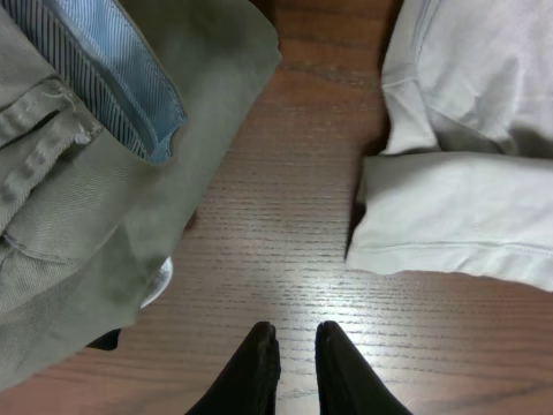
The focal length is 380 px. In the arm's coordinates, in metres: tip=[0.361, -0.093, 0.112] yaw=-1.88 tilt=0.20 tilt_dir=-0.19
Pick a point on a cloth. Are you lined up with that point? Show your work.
Cloth: at (513, 180)
Spot straight below the gripper: (300, 211)
Error right in the picture ≈ 0.115 m
Error up in the picture ≈ 0.021 m
Picture right, in the arm's axes = (cos(yaw), sin(yaw)) = (cos(-1.88), sin(-1.88)) = (-0.304, -0.953)
Picture up, in the arm's axes = (-sin(yaw), cos(yaw)) = (0.953, -0.304)
Move = error right · picture right + error up · picture up = 0.115 · (-0.304, -0.953) + 0.021 · (0.953, -0.304) = (-0.015, -0.116) m
New position = tip + move = (0.361, -0.093) + (-0.015, -0.116) = (0.346, -0.209) m
Length of the move = √((-0.015)² + (-0.116)²) = 0.117 m
Lined up (within 0.02 m)? 0.117 ≥ 0.02, so no
